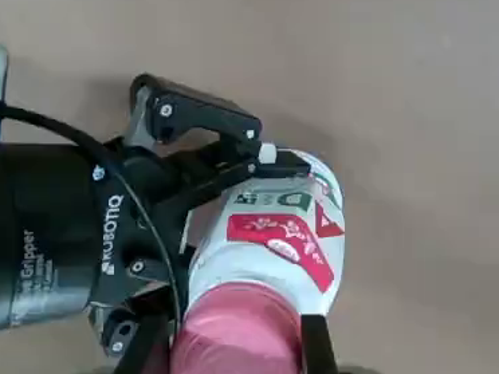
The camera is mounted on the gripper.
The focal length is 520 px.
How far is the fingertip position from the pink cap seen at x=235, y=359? 9 mm
